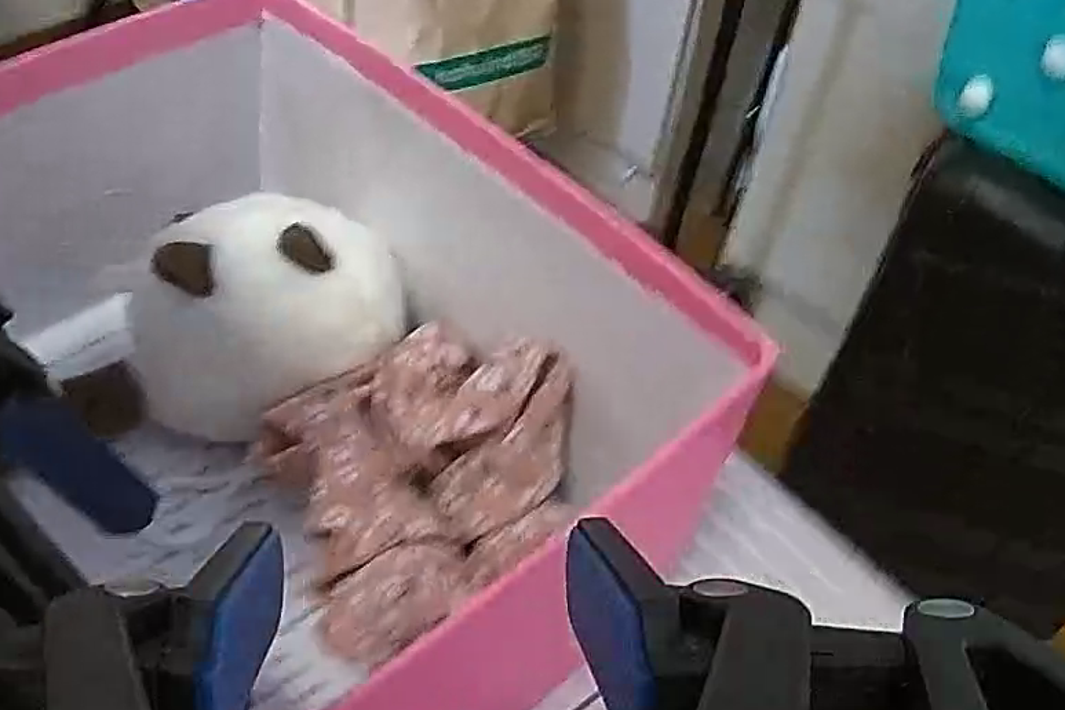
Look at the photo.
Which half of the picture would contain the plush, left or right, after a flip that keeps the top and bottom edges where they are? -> Right
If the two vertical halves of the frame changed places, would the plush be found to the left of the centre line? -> No
